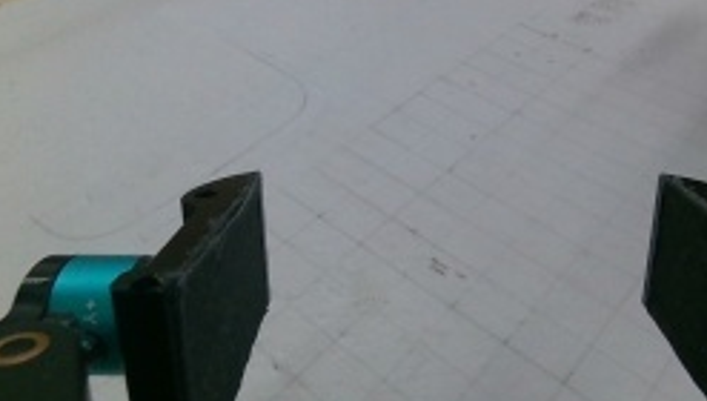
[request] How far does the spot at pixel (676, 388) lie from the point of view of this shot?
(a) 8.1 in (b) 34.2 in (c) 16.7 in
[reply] (a) 8.1 in
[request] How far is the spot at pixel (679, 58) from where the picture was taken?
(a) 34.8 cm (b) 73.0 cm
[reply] (a) 34.8 cm
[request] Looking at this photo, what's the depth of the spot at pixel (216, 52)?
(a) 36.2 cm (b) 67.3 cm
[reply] (a) 36.2 cm
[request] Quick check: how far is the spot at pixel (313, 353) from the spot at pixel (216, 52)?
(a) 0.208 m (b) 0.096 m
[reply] (a) 0.208 m
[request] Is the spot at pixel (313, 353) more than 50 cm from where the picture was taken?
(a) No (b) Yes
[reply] (a) No
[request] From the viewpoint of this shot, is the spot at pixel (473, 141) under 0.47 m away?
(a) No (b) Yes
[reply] (b) Yes
